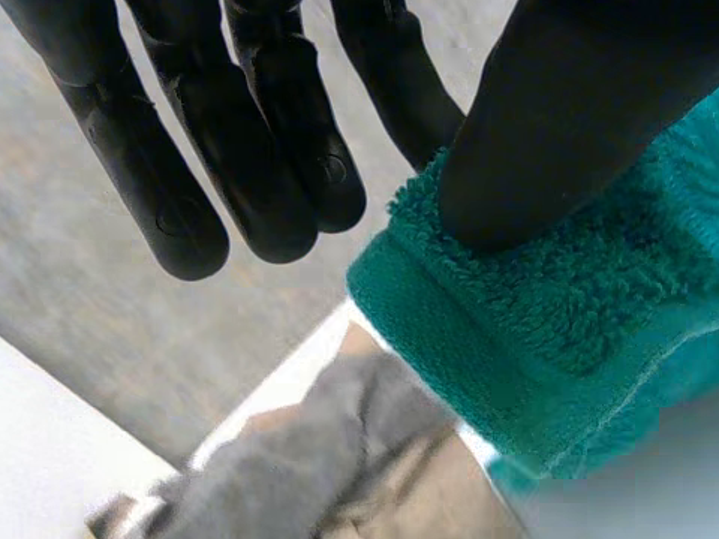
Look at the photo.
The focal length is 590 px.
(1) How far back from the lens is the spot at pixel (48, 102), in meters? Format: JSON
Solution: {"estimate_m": 0.66}
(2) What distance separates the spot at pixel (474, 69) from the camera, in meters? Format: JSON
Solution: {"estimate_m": 0.79}
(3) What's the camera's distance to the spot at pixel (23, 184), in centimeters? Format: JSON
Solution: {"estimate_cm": 67}
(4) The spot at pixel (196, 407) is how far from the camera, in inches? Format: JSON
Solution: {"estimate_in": 31}
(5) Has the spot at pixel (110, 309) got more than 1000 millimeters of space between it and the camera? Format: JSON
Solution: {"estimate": false}
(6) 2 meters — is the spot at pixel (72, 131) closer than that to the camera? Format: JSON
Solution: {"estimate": true}
